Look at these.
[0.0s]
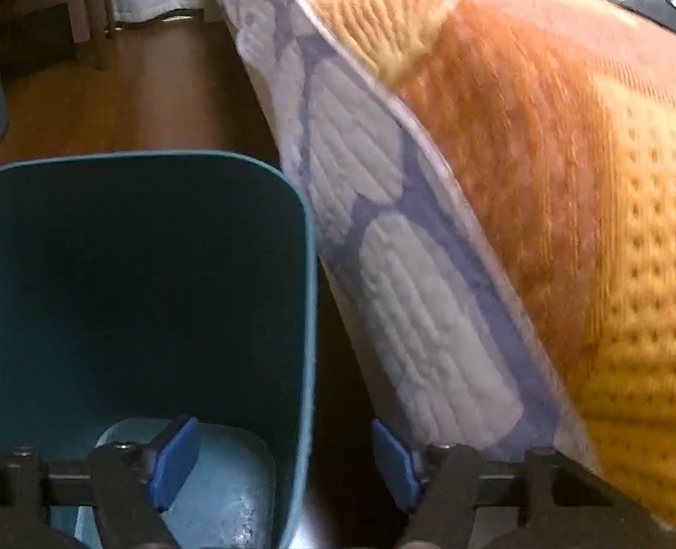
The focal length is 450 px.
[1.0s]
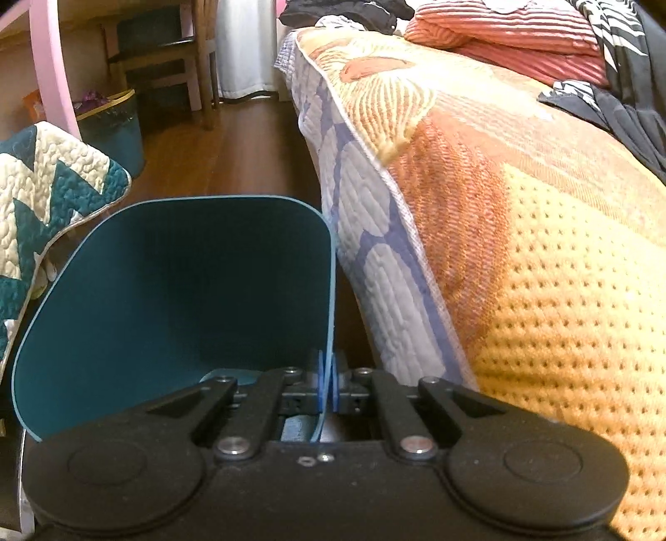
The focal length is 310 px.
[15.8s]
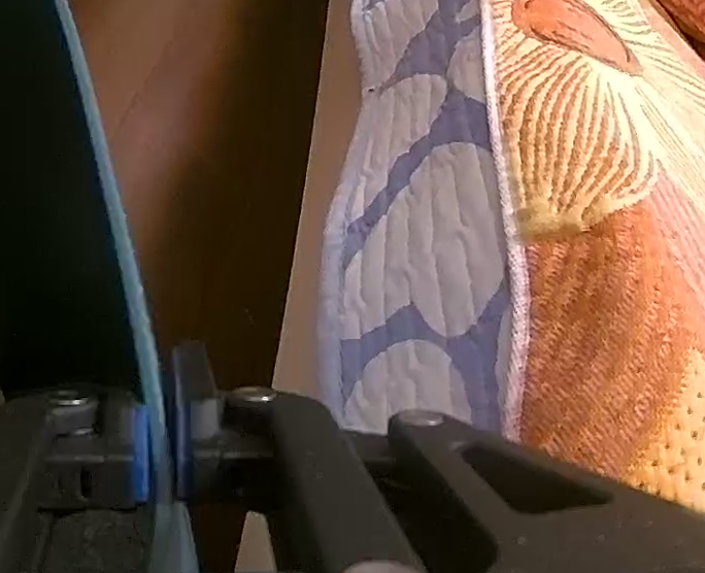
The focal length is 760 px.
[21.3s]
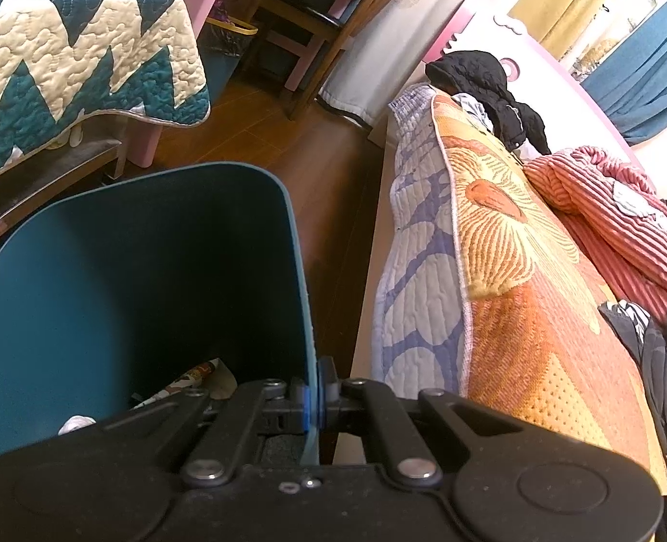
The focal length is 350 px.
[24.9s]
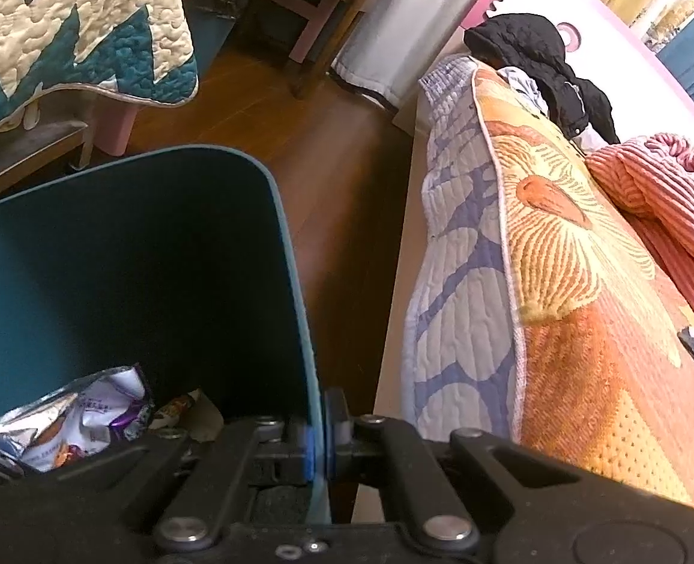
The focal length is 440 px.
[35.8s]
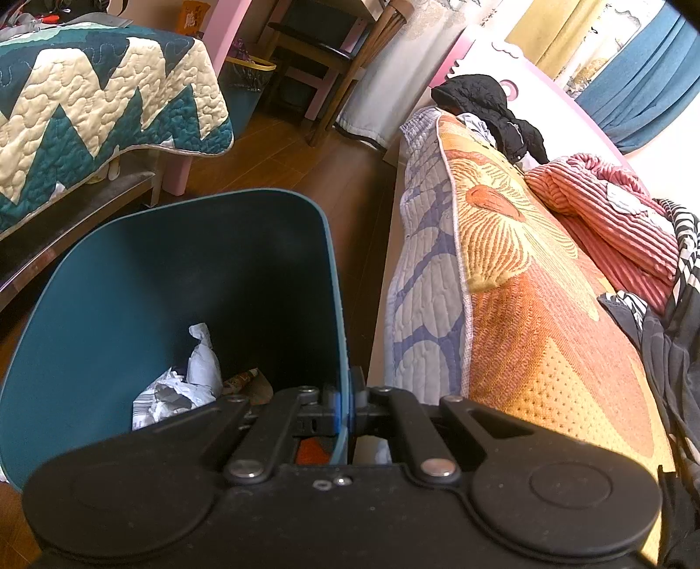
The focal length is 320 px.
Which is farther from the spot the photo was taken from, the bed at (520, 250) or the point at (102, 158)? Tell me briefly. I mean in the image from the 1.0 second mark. It's the point at (102, 158).
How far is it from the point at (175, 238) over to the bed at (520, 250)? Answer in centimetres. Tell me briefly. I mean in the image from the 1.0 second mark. Just about 24.0 cm.
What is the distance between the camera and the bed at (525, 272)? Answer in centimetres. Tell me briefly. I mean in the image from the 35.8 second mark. Roughly 20.8 cm from the viewpoint.
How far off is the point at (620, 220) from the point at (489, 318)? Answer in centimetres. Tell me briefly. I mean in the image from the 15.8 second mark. About 5.3 cm apart.
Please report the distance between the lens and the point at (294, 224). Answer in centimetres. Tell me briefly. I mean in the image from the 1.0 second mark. 20.5 cm or so.
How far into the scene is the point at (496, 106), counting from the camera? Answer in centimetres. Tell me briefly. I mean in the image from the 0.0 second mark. It's roughly 10.6 cm from the lens.
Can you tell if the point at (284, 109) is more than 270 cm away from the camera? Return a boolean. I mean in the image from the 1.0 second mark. false
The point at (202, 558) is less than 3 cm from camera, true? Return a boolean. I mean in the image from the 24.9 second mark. false
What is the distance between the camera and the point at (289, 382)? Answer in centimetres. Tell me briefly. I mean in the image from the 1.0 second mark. About 10.2 cm from the camera.
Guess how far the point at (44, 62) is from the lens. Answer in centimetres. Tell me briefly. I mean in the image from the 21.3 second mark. Close to 22.4 cm.
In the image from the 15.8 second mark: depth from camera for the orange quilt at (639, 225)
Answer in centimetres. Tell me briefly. 23.3 cm, roughly.
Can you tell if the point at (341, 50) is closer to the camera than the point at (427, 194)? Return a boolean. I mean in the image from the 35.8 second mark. false
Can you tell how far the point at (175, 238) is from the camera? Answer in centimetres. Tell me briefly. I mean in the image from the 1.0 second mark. The depth is 23.2 cm.
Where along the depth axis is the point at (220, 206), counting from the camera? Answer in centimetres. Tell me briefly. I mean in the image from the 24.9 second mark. Depth: 21.0 cm.
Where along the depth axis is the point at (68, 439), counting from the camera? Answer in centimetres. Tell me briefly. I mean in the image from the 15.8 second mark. I'd say 9.8 cm.
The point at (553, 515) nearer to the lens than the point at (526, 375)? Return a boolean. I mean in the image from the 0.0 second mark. true
